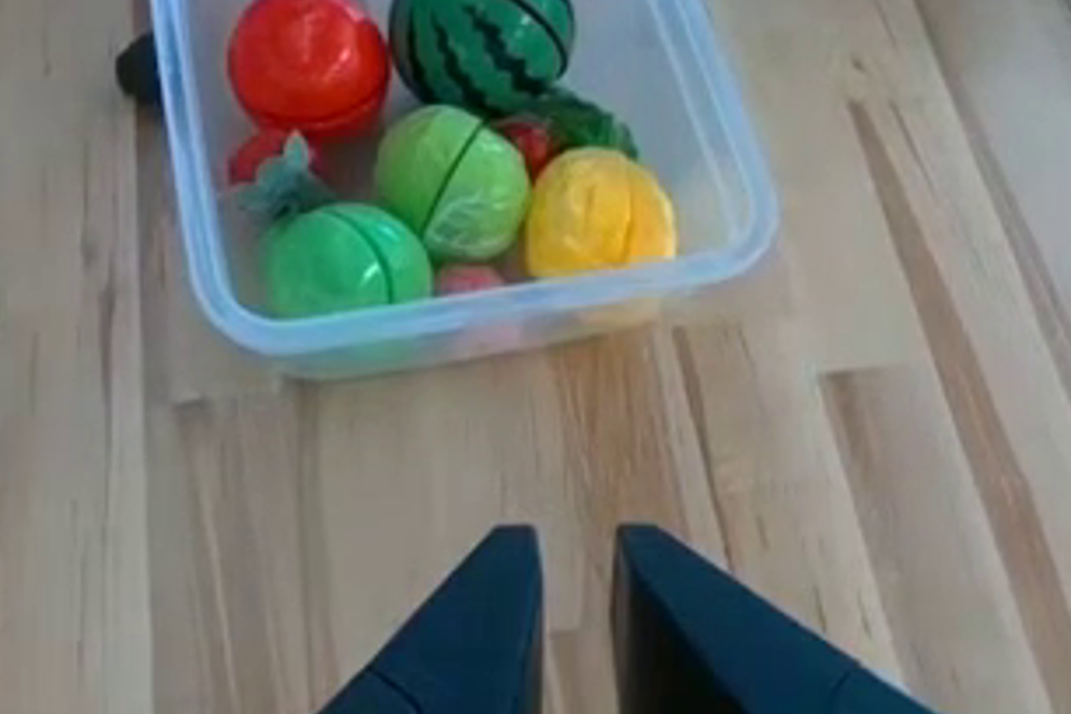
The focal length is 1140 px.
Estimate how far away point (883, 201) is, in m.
0.44
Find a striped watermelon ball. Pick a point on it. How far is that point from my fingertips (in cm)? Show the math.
Where the fingertips would meet: at (577, 571), depth ≈ 10.9 cm
Striped watermelon ball: at (481, 15), depth ≈ 38.0 cm
Forward = object depth - fingertip depth = 38.0 - 10.9 = 27.1 cm
Right of the fingertips ≈ -0.6 cm
Down from the fingertips ≈ -14.0 cm
Straight-line distance = sqrt(forward^2 + right^2 + down^2) = sqrt(27.1^2 + (-0.6)^2 + (-14.0)^2) = 30.5 cm
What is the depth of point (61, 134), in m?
0.42
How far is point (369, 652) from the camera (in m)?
0.35
